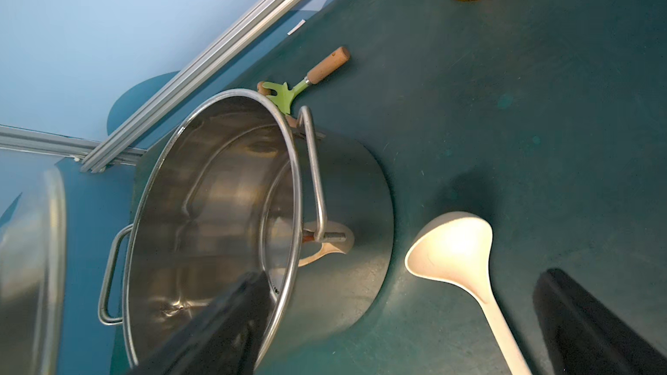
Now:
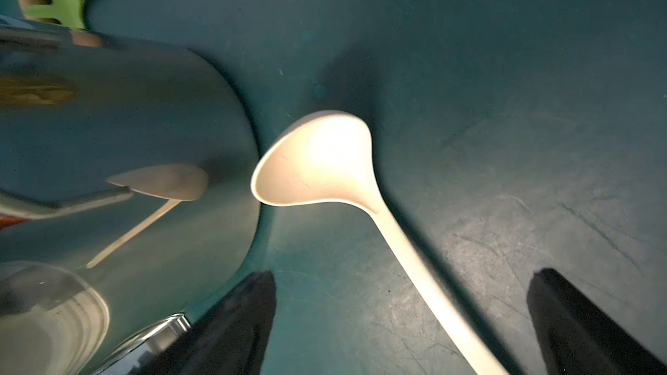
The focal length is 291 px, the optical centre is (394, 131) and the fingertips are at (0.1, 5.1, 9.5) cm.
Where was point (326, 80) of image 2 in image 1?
[457, 187]
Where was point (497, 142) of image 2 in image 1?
[597, 269]
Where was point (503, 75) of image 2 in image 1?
[604, 217]
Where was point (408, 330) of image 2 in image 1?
out of view
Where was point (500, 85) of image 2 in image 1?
[602, 224]
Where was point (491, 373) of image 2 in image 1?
out of view
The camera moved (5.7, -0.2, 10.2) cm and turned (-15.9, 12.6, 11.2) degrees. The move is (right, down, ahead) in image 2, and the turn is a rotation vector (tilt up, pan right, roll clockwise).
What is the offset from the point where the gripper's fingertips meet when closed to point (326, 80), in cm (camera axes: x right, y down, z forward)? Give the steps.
Same point in image 1: (457, 187)
Lens distortion: small
Corrected for the turn = (457, 187) rotated by (15.9, -12.6, -11.2) degrees = (393, 99)
Shift in x = 393 − 326 = 67 px
Pixels from centre = 393 − 394 = -1 px
Depth = (focal length × move right − pixels from centre × move ahead) / shift = (291 × 5.7 − (-1) × 10.2) / 67 = (1658.7 − (-10.2)) / 67 = 1668.9 / 67 = 24.9 cm
Right of the camera ≈ -5.8 cm
Down from the camera ≈ -4.0 cm
From the fingertips = (right, down, depth) − fingertips = (-5.8, -4.0, 24.9) − (0.1, 5.1, 9.5) = (-5.9, -9.1, 15.4) cm
Would the fingertips close on that exact spot? no
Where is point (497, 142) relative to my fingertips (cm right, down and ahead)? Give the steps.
Same point in image 1: (597, 269)
Lens distortion: small, but non-square pixels can throw off triangulation
Depth ≈ 21.0 cm
Right of the camera = (x − centre x) × depth / focal length = (497 − 394) × 21.0 / 291 = 7.4 cm
Down from the camera = (y − centre y) × depth / focal length = (142 − 131) × 21.0 / 291 = 0.8 cm
From the fingertips = (right, down, depth) − fingertips = (7.4, 0.8, 21.0) − (0.1, 5.1, 9.5) = (7.3, -4.3, 11.5) cm
Would the fingertips close on that exact spot? no
